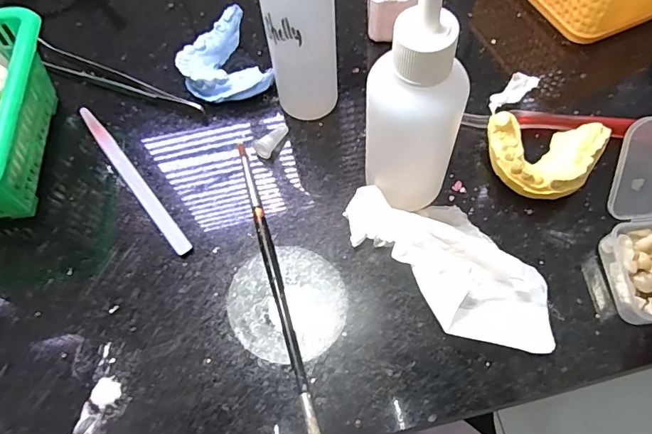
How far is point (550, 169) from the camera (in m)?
0.26
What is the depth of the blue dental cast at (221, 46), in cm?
31.2
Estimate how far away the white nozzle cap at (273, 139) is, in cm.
29.1
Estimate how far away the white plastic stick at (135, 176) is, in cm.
28.3
